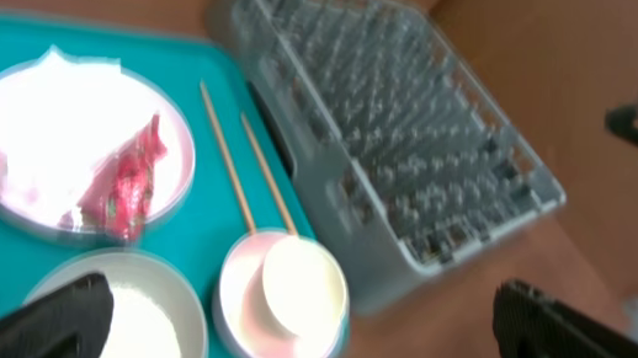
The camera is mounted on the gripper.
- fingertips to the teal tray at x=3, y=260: 30 centimetres
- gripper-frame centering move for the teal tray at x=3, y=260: 22 centimetres to the left, then 13 centimetres down
